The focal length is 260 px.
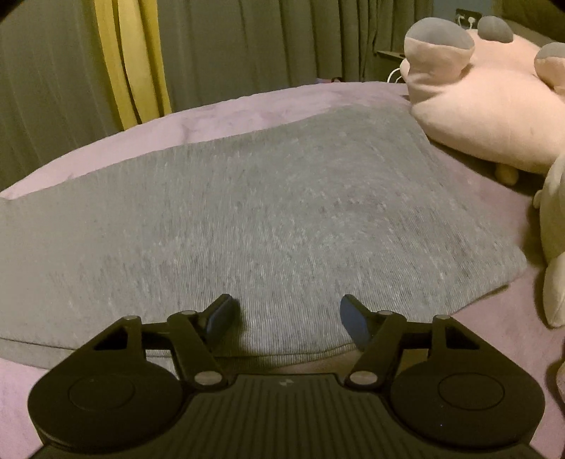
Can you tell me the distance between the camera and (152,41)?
0.739m

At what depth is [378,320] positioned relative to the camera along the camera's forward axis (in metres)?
0.094

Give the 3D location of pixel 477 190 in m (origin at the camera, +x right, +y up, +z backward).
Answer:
(0.206, 0.055, -0.228)

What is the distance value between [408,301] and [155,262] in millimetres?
181

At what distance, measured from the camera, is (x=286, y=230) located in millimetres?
195

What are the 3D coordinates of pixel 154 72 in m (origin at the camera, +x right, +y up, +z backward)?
(-0.572, 0.714, -0.840)

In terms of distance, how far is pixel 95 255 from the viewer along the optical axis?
0.186m

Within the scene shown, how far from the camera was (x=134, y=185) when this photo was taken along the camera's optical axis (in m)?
0.244

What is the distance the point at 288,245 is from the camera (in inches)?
7.29

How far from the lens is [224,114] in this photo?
0.394m

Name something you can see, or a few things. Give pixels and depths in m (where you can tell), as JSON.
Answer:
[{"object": "pants", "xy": [265, 212], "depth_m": 0.209}, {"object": "large pink plush toy", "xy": [487, 99], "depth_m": 0.197}, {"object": "pale plush", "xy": [554, 247]}]

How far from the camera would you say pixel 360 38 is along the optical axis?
3.072 ft

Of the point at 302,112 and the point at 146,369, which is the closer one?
the point at 146,369

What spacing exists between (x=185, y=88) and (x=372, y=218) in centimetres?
110.3

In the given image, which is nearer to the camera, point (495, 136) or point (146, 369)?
point (146, 369)

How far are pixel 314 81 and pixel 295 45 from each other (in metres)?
0.194

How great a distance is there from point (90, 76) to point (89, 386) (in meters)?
1.259

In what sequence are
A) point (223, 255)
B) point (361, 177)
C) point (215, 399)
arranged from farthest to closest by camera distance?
point (361, 177) → point (223, 255) → point (215, 399)
